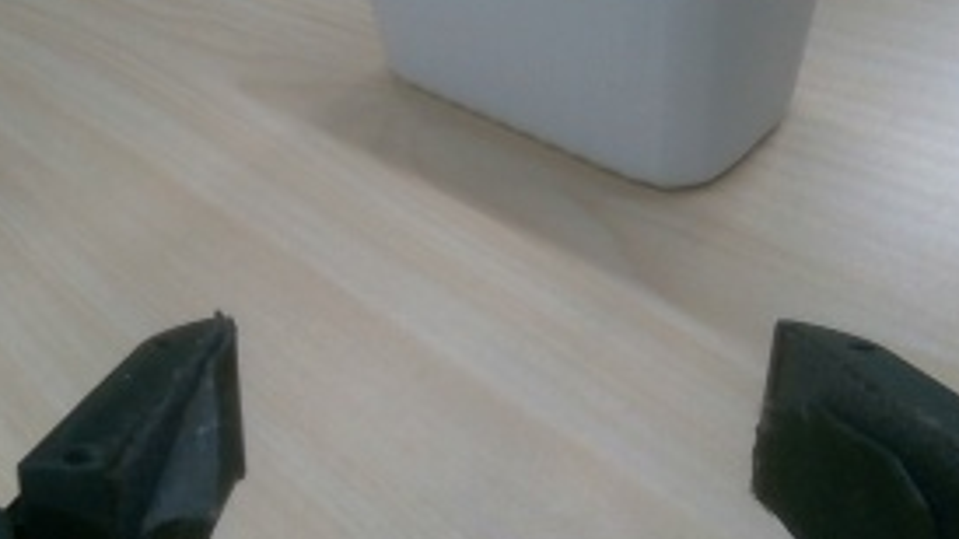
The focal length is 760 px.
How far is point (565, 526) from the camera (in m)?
0.171
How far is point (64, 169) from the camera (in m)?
0.294
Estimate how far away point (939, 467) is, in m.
0.069
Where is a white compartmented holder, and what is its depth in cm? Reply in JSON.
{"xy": [596, 12], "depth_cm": 19.6}
